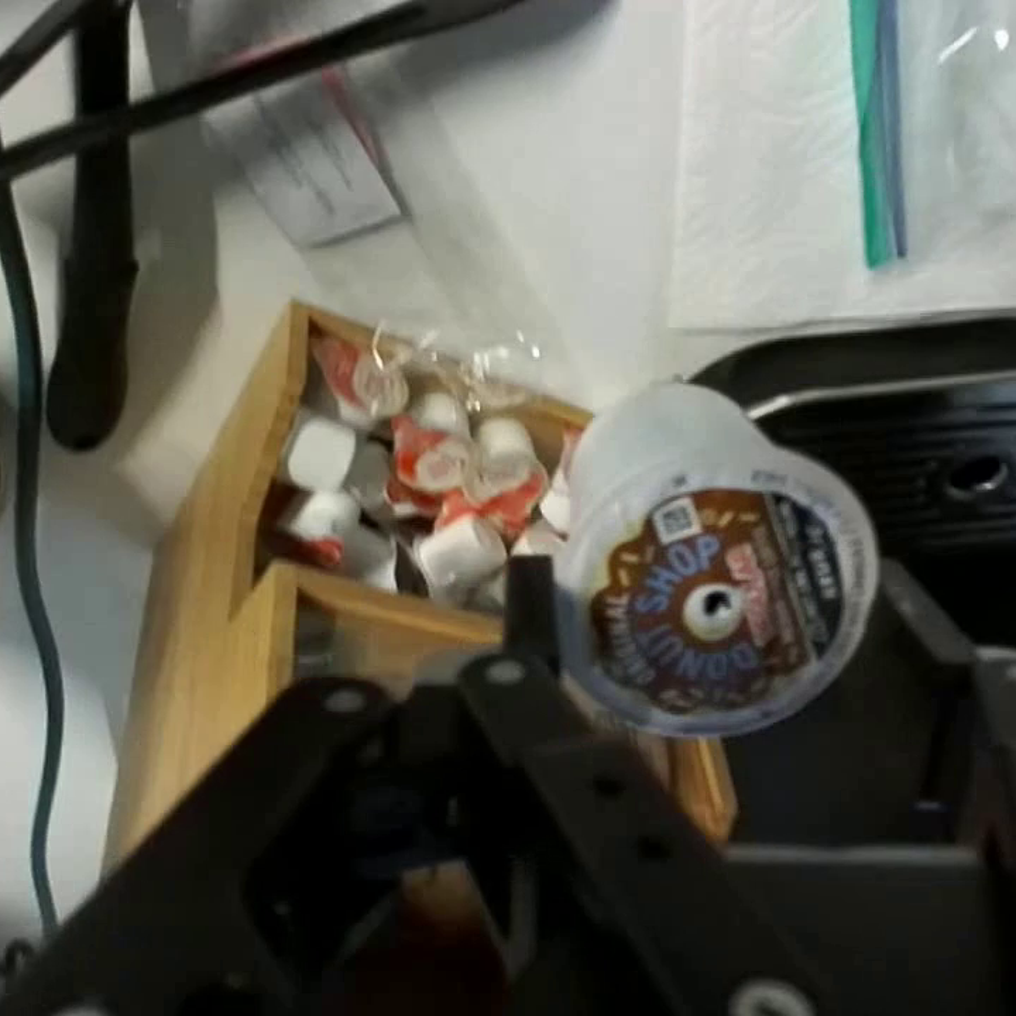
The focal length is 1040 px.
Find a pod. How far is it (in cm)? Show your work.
Position in the image: (709, 563)
Edge pixels: (567, 537), (875, 599)
Span in the image = sqrt((875 - 567)^2 + (599 - 537)^2) = 314 px
Physical span: about 4.8 cm
Distance = focal length * physical span / span in the image = 1040 * 4.8 / 314 = 15.9 cm
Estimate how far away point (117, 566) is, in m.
0.512
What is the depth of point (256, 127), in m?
0.338
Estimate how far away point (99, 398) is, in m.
0.403
